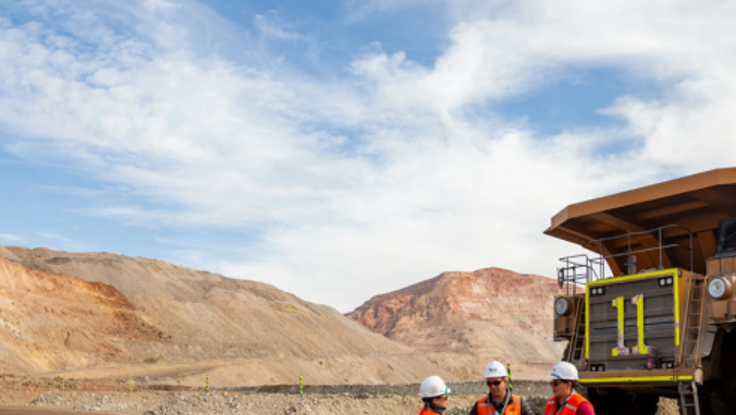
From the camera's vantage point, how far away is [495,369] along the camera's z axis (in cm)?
544

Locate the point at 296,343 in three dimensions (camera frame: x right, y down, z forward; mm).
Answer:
(-7294, 14071, 77621)

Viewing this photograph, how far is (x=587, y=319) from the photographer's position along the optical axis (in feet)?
38.0

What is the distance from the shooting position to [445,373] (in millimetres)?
68455

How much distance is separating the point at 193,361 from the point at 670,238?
2059 inches

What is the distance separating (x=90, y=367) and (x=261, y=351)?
20.8 m

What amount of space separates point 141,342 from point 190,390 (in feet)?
103

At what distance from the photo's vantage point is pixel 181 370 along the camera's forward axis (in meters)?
51.2

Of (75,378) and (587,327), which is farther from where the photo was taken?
(75,378)

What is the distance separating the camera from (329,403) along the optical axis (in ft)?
68.6

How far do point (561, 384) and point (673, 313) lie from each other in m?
5.88

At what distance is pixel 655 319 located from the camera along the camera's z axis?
1071 cm

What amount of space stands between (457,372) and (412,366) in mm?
5487

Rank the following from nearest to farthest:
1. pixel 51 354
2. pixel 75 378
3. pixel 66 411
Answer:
pixel 66 411
pixel 75 378
pixel 51 354

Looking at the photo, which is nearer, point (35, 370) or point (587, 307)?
point (587, 307)

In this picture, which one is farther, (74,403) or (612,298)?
(74,403)

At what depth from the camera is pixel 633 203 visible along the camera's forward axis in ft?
38.1

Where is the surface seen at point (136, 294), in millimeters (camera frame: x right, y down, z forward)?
(-23099, 8732, 76086)

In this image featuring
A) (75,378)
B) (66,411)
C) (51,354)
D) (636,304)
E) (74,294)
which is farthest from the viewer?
(74,294)

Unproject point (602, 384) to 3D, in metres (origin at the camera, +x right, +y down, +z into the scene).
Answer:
(3.46, 2.61, 10.93)

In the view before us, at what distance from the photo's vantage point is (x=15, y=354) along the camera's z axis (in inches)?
2090

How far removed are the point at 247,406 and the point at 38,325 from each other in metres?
42.5

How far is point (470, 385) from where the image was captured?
34.0 m
